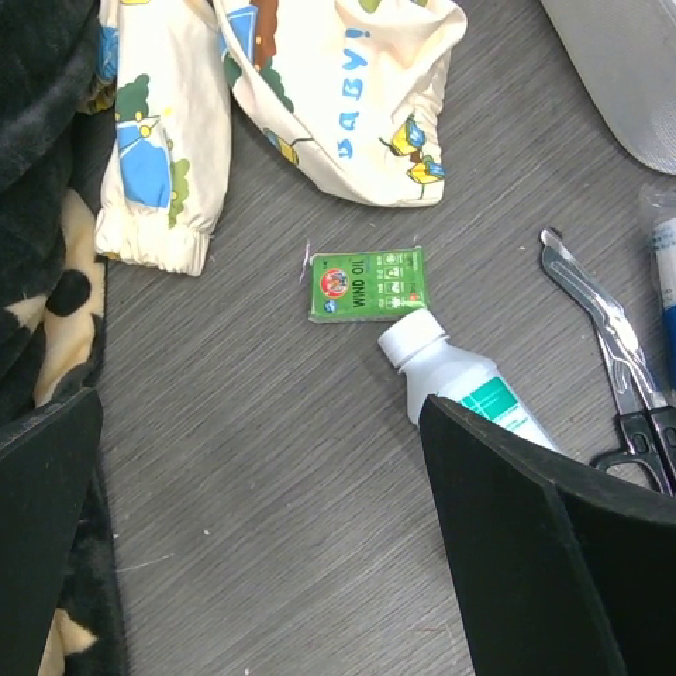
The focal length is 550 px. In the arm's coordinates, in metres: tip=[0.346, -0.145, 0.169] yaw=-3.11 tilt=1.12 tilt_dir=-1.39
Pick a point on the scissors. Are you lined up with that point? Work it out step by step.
Scissors: pixel (655, 449)
Spot straight below the gripper: (340, 431)
Offset right in the picture ≈ 0.145 m
Offset up in the picture ≈ -0.009 m
Picture right, in the arm's axes = (cos(yaw), sin(yaw)) = (cos(-3.11), sin(-3.11)) = (-1.000, -0.032)
Picture up, in the arm's axes = (-sin(yaw), cos(yaw)) = (0.032, -1.000)
Move = offset right × picture right + offset up × picture up = 0.145 × (-1.000, -0.032) + (-0.009) × (0.032, -1.000) = (-0.145, 0.004) m
Target = tip + move = (0.346, -0.145) + (-0.145, 0.004) = (0.201, -0.141) m
Distance to move = √((-0.145)² + 0.004²) = 0.145 m
Lined up (within 0.02 m)? 0.145 ≥ 0.02, so no
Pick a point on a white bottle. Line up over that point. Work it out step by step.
White bottle: pixel (440, 369)
Spot straight below the gripper: (340, 431)
Offset right in the picture ≈ 0.051 m
Offset up in the picture ≈ 0.025 m
Picture right, in the arm's axes = (cos(yaw), sin(yaw)) = (cos(-3.11), sin(-3.11)) = (-1.000, -0.032)
Picture up, in the arm's axes = (-sin(yaw), cos(yaw)) = (0.032, -1.000)
Move = offset right × picture right + offset up × picture up = 0.051 × (-1.000, -0.032) + 0.025 × (0.032, -1.000) = (-0.050, -0.027) m
Target = tip + move = (0.346, -0.145) + (-0.050, -0.027) = (0.296, -0.172) m
Distance to move = √((-0.050)² + (-0.027)²) = 0.057 m
Lined up before moving (within 0.02 m)? 0.057 ≥ 0.02, so no
